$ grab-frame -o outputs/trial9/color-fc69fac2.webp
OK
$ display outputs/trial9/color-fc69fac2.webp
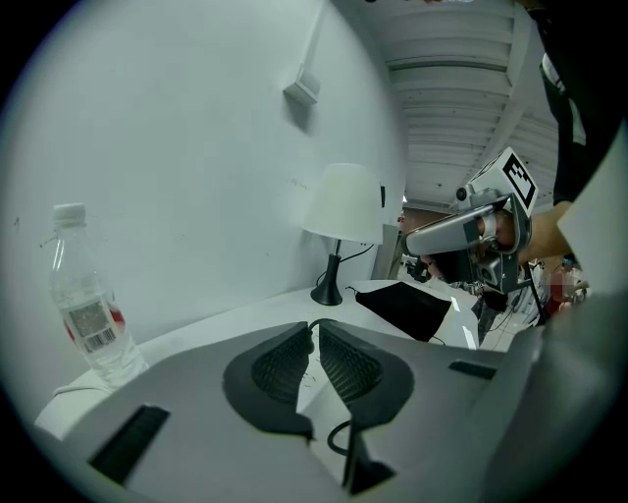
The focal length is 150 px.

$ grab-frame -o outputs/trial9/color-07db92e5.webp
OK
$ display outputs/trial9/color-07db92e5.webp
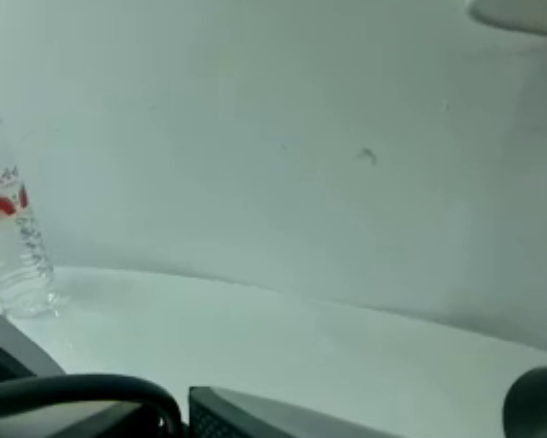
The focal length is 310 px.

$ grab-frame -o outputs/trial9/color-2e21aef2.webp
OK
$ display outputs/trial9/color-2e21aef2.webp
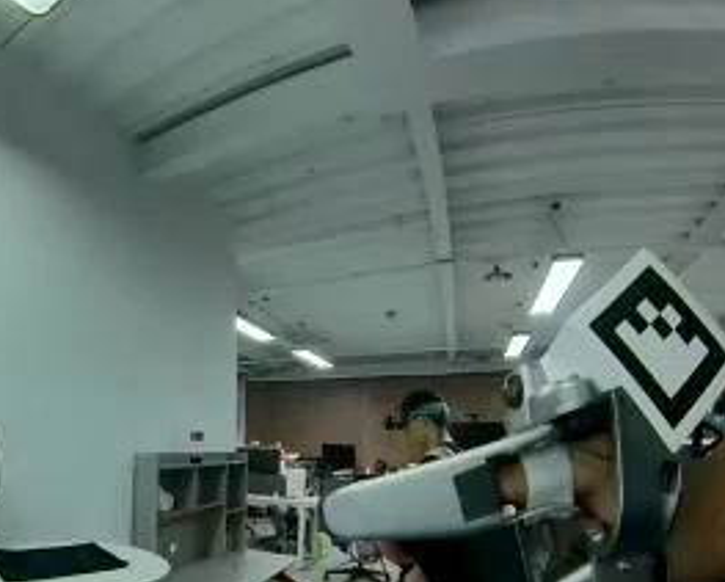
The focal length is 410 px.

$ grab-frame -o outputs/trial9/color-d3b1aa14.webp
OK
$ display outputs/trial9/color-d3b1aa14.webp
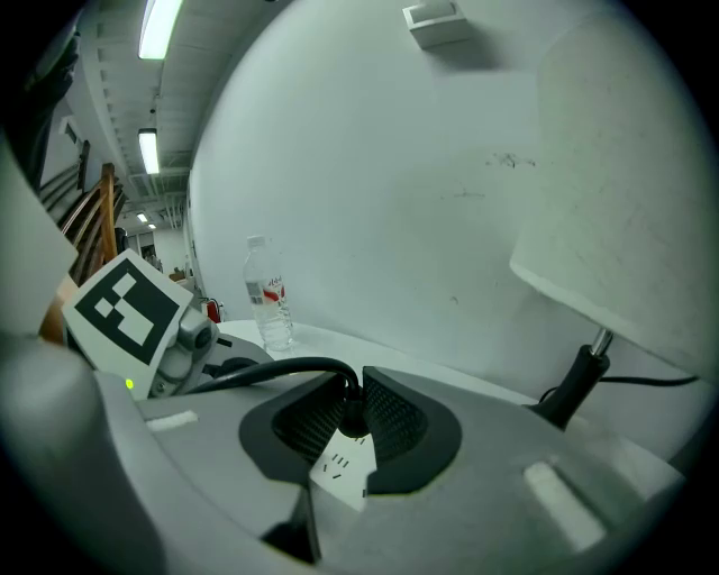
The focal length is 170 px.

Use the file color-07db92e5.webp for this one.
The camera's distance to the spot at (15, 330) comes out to 11 cm.
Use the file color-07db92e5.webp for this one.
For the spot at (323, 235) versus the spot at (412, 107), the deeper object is the spot at (323, 235).
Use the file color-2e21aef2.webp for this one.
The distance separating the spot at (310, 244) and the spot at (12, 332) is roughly 247 cm.
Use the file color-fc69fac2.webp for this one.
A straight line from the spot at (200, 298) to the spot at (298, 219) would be 31 cm long.
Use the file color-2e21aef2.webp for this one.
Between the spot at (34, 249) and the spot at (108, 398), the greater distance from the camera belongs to the spot at (108, 398).
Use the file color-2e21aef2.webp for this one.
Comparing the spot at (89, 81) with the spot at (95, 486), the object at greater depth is the spot at (89, 81).
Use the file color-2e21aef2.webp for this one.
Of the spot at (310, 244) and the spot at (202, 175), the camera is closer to the spot at (202, 175).
